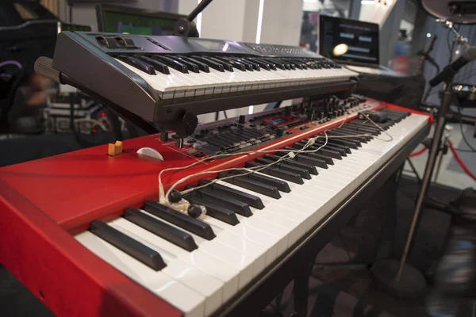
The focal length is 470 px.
Q: I want to know how far the white piano key at pixel (190, 258) is from the camera. I need it in cm.
A: 44.6 centimetres
